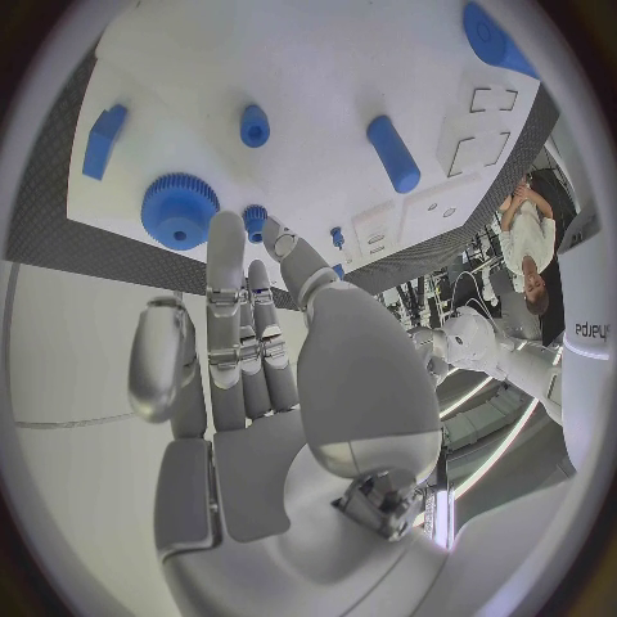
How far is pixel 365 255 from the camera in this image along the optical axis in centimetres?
27.7

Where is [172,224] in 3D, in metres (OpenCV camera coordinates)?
(-0.091, -0.048, 0.097)

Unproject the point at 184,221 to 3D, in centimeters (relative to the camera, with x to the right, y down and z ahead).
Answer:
(-8.2, -4.9, 10.0)

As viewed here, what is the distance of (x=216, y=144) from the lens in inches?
3.00

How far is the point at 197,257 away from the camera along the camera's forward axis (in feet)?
0.58

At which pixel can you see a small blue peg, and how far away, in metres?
[256, 216], 0.135 metres

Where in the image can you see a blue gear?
(179, 210)

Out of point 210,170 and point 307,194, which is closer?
point 210,170

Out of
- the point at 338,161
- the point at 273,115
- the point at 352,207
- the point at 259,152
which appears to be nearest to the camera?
the point at 273,115

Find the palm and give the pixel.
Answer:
(277,426)

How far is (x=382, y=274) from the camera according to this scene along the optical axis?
449mm

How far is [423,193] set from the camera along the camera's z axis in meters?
0.16

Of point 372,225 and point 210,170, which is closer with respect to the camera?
point 210,170

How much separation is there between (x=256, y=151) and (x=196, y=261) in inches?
5.74

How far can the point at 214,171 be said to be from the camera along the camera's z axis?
3.74 inches

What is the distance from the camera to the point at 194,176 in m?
0.09

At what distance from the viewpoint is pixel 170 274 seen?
191 millimetres

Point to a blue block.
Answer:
(103, 140)

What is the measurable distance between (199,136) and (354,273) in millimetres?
360

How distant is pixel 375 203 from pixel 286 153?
0.383 feet
